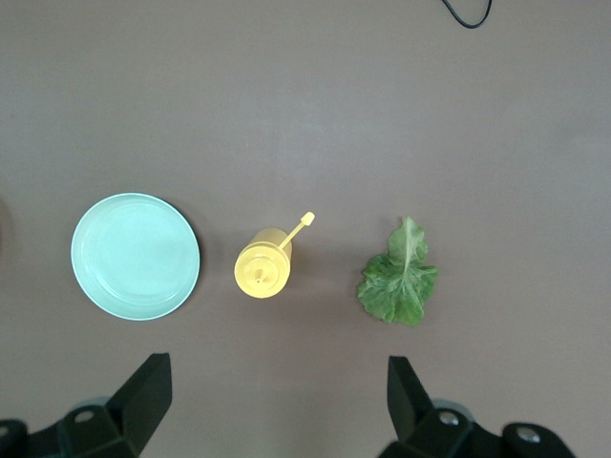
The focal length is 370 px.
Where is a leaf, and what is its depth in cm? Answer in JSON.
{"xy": [395, 288], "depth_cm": 57.2}
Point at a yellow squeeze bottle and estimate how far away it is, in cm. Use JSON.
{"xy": [262, 271], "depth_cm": 41.1}
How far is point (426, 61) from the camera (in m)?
0.545
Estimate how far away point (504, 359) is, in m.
0.602
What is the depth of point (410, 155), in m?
0.563
